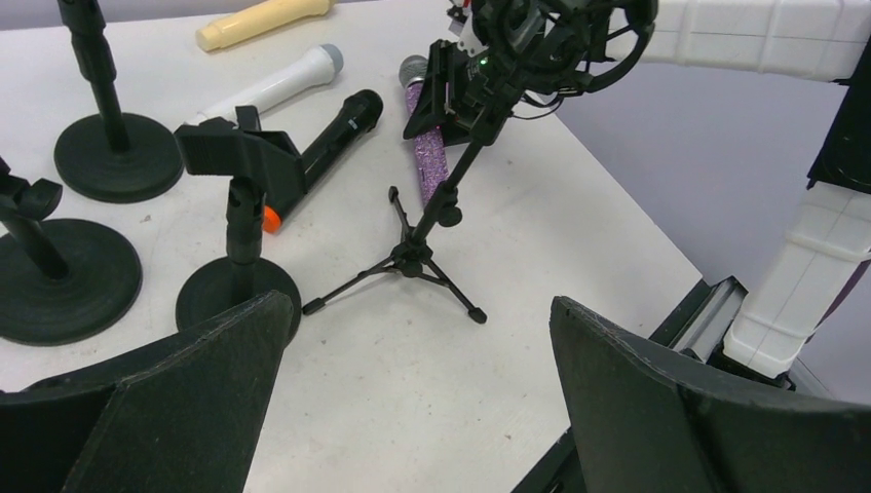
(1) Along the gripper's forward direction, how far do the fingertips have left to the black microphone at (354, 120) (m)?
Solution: approx. 0.390 m
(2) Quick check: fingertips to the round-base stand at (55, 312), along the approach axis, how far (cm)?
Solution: approx. 10.1 cm
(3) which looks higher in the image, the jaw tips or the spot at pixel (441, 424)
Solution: the jaw tips
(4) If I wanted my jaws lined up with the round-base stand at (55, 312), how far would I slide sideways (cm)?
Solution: left by 29.9 cm
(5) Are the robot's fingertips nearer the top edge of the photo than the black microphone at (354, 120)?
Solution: no
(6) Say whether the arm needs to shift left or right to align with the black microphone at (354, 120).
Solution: left
